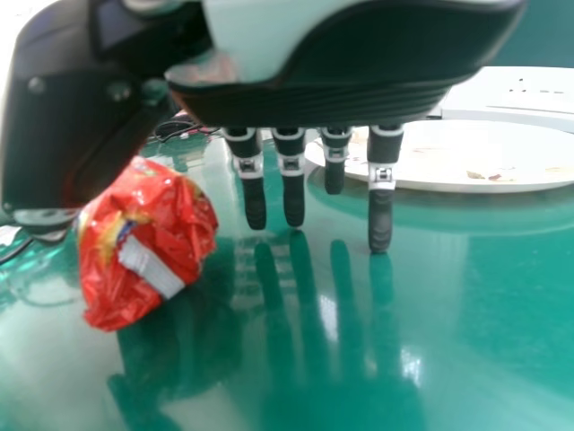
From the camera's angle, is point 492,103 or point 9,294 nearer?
point 9,294

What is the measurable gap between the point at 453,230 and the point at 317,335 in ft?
0.314

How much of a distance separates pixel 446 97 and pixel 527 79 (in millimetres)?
159

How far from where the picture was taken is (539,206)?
174 millimetres

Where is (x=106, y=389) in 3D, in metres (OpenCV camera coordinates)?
(-0.068, 0.059, 0.095)

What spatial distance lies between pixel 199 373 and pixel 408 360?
0.217ft

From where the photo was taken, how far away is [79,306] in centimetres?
14.2

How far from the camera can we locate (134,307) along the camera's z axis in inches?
4.46

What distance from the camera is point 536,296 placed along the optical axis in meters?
0.109

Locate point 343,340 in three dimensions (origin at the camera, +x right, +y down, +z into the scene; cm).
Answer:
(1.3, 4.1, 10.7)

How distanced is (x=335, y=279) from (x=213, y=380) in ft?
0.213

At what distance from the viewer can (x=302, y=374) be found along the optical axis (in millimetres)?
96

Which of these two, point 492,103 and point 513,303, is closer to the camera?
point 513,303

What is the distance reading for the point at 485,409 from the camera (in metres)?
0.073

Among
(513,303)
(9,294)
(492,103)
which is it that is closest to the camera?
(513,303)

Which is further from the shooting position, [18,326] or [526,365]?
[18,326]

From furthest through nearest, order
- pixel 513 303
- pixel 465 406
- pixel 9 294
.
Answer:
pixel 9 294 > pixel 513 303 > pixel 465 406

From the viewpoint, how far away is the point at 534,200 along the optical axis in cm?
18.2

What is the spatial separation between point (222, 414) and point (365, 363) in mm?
45

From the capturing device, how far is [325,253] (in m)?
0.160

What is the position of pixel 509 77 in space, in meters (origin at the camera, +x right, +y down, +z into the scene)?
(0.345, -0.234, 0.485)

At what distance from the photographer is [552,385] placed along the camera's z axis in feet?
0.241

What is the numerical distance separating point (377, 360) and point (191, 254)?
82mm
